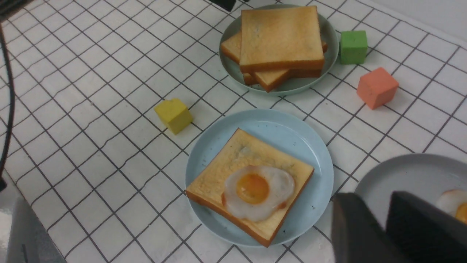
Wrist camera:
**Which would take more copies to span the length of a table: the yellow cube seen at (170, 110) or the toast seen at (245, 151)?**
the yellow cube

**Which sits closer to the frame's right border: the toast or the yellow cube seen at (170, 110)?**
the toast

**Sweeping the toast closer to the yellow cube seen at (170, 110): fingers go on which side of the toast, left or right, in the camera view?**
right

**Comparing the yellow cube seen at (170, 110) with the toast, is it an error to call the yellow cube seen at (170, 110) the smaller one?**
no

